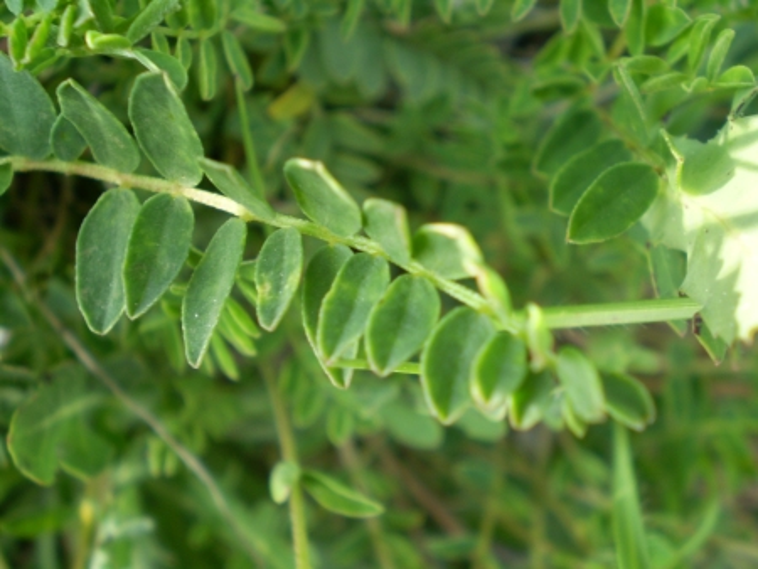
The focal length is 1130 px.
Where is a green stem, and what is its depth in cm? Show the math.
Location: (620, 313)
Edges: (544, 319), (701, 307)
Span in the image = √((701 − 544)² + (319 − 307)²) = 157 px
True span ≈ 1.5 cm
Depth = focal length × true span ÷ span in the image = 1130 × 1.5 ÷ 157 = 10.8 cm
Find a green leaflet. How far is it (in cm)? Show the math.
Location: (211, 288)
Edges: (187, 361), (234, 219)
Span in the image = √((234 − 187)² + (361 − 219)²) = 150 px
True span ≈ 1.6 cm
Depth = focal length × true span ÷ span in the image = 1130 × 1.6 ÷ 150 = 12.1 cm
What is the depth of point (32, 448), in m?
0.16
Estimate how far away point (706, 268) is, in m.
0.12
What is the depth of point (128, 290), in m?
0.12
